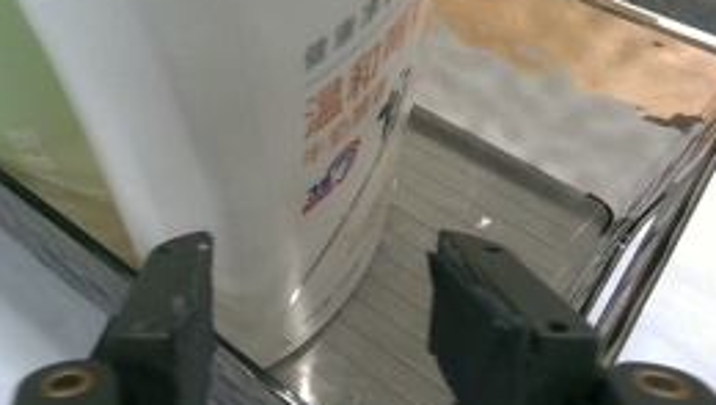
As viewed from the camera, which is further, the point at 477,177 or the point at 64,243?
the point at 477,177

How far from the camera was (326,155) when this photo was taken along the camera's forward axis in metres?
0.10

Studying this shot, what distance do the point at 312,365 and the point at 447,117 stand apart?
120mm

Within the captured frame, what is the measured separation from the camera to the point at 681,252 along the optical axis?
0.24 meters

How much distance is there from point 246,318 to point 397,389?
7.9 cm

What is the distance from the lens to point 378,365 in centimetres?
20.0

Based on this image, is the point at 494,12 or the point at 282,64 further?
the point at 494,12

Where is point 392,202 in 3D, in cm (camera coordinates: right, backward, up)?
(1.2, -23.7, 0.0)

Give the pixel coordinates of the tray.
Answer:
[640, 246]

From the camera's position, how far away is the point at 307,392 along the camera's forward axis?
7.58 inches

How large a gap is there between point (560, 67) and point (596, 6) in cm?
2.6

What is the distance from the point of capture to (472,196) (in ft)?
0.79

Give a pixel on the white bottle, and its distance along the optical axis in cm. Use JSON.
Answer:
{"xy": [240, 92], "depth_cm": 9.3}

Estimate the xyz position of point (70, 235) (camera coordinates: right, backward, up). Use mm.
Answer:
(-68, -134, -8)

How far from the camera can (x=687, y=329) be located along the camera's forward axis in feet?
0.72

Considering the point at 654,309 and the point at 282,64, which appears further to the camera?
the point at 654,309

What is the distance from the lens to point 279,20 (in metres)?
0.09

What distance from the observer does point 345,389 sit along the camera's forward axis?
194mm

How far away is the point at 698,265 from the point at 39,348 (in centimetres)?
23.7
